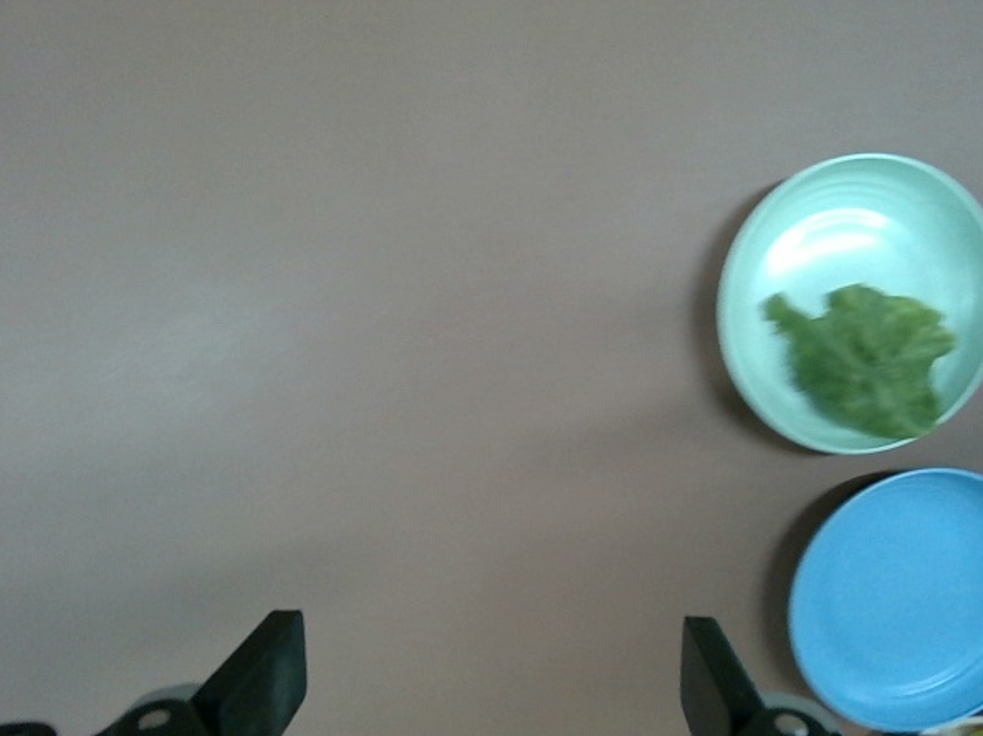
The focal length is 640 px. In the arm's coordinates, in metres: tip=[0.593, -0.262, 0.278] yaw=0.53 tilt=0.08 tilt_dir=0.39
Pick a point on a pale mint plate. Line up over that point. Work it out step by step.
Pale mint plate: pixel (884, 222)
Spot straight below the gripper: (488, 455)
Gap right in the image ≈ 0.277 m
Gap up in the image ≈ 0.155 m
Image right, in the arm's axes = (cos(yaw), sin(yaw)) = (cos(0.53), sin(0.53)) = (0.863, 0.506)
Image up, in the arm's axes = (-sin(yaw), cos(yaw)) = (-0.506, 0.863)
Move = gap right × image right + gap up × image up = 0.277 × (0.863, 0.506) + 0.155 × (-0.506, 0.863) = (0.161, 0.274) m
Target = tip + move = (0.593, -0.262) + (0.161, 0.274) = (0.754, 0.012) m
Length of the move = √(0.161² + 0.274²) = 0.318 m
Already lined up (within 0.02 m)? 0.318 ≥ 0.02, so no
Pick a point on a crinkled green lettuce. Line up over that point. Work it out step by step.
Crinkled green lettuce: pixel (863, 356)
Spot straight below the gripper: (488, 455)
Gap right in the image ≈ 0.256 m
Gap up in the image ≈ 0.063 m
Image right, in the arm's axes = (cos(yaw), sin(yaw)) = (cos(0.53), sin(0.53)) = (0.863, 0.506)
Image up, in the arm's axes = (-sin(yaw), cos(yaw)) = (-0.506, 0.863)
Move = gap right × image right + gap up × image up = 0.256 × (0.863, 0.506) + 0.063 × (-0.506, 0.863) = (0.189, 0.184) m
Target = tip + move = (0.593, -0.262) + (0.189, 0.184) = (0.782, -0.078) m
Length of the move = √(0.189² + 0.184²) = 0.264 m
Already lined up (within 0.02 m)? 0.264 ≥ 0.02, so no
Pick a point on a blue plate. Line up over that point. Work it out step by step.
Blue plate: pixel (924, 591)
Spot straight below the gripper: (488, 455)
Gap right in the image ≈ 0.319 m
Gap up in the image ≈ -0.113 m
Image right, in the arm's axes = (cos(yaw), sin(yaw)) = (cos(0.53), sin(0.53)) = (0.863, 0.506)
Image up, in the arm's axes = (-sin(yaw), cos(yaw)) = (-0.506, 0.863)
Move = gap right × image right + gap up × image up = 0.319 × (0.863, 0.506) + (-0.113) × (-0.506, 0.863) = (0.332, 0.064) m
Target = tip + move = (0.593, -0.262) + (0.332, 0.064) = (0.925, -0.198) m
Length of the move = √(0.332² + 0.064²) = 0.338 m
Already lined up (within 0.02 m)? 0.338 ≥ 0.02, so no
